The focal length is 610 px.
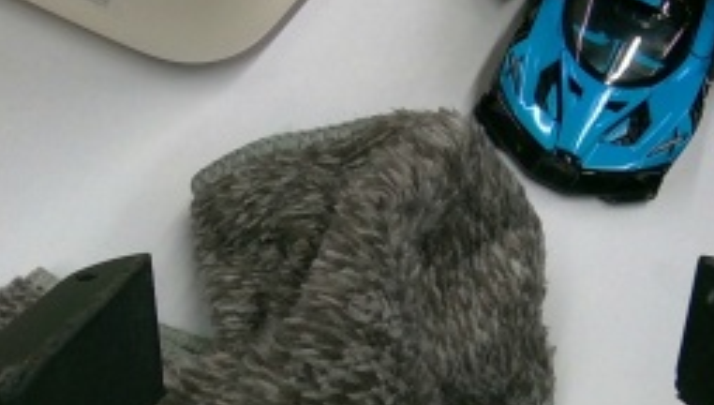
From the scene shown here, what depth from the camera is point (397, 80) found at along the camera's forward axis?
22.3 centimetres

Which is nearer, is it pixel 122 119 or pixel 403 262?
pixel 403 262

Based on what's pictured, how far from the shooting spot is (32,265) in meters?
0.17

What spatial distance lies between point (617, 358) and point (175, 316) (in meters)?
0.13

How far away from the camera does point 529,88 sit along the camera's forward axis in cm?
20.1

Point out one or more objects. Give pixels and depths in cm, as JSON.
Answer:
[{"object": "blue toy car", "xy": [614, 60], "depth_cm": 20.5}, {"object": "grey knitted cloth", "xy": [361, 369], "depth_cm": 9.6}]

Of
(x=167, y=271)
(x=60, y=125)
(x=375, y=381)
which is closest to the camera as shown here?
(x=375, y=381)

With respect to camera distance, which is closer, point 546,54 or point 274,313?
point 274,313

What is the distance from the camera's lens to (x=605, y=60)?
20.5 cm

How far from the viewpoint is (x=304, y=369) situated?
0.10 metres

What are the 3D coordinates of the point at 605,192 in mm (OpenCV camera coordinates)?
(81, -3, 198)

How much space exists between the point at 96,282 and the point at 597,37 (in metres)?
0.18

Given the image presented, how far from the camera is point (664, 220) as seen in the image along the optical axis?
8.01 inches

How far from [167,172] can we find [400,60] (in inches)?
3.68

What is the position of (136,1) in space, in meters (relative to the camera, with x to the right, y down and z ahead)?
(-0.064, -0.058, 0.180)

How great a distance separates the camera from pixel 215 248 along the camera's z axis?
0.535 feet

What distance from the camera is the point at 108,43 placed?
218 millimetres

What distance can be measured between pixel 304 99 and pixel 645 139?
0.11 metres
